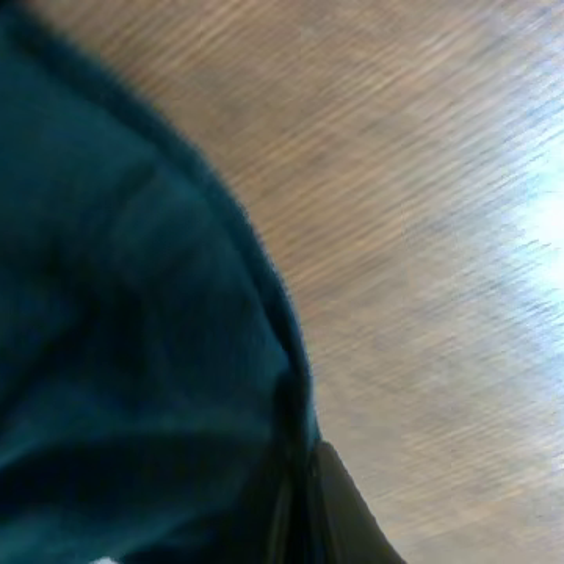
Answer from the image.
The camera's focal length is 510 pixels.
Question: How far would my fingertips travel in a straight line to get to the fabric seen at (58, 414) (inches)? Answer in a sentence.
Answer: The Euclidean distance from the gripper fingertips to the fabric seen at (58, 414) is 3.1 in.

